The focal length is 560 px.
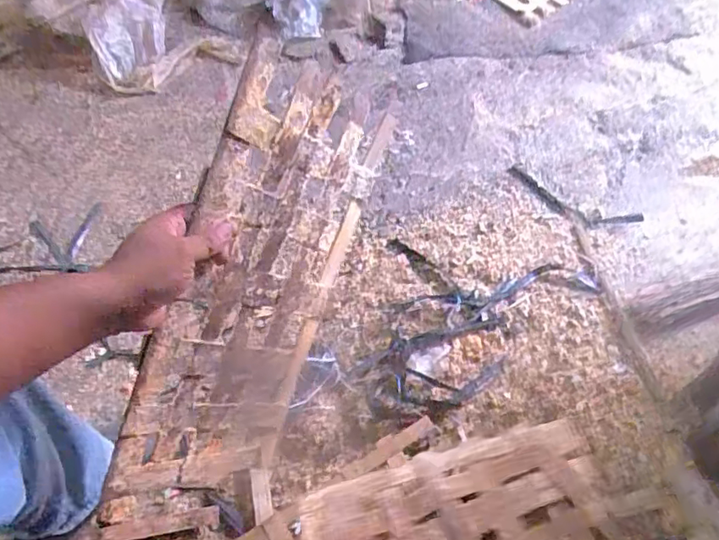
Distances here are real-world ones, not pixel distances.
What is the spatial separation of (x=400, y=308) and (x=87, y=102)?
967mm

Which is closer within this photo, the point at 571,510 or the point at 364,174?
the point at 364,174

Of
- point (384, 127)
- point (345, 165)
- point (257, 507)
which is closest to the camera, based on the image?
point (345, 165)

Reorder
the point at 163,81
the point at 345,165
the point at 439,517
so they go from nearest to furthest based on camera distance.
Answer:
1. the point at 345,165
2. the point at 439,517
3. the point at 163,81

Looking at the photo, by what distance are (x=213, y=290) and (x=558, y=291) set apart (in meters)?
0.72

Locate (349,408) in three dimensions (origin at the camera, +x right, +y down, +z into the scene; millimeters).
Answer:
(-18, 230, 922)

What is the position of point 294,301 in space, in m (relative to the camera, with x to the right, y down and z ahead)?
(-0.075, 0.036, 0.633)

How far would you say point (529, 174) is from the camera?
1.23 m

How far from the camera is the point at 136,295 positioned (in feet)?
1.45

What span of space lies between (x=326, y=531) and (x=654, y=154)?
3.395 ft

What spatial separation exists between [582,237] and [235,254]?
80.7 cm

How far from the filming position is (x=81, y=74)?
58.01 inches

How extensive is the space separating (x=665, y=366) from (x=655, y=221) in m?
0.32

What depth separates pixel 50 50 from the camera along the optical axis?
1.46m

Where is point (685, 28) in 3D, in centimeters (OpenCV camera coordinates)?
(86.0, -63.6, 152.1)

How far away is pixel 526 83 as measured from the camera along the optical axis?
4.667ft

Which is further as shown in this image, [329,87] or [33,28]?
[33,28]

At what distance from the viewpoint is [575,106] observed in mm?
1374

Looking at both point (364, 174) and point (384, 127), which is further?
point (384, 127)

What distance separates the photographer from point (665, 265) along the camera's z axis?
107.4 cm

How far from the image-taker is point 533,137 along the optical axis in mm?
1293

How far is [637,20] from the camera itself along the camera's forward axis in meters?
1.54

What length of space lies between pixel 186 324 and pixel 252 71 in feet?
0.80
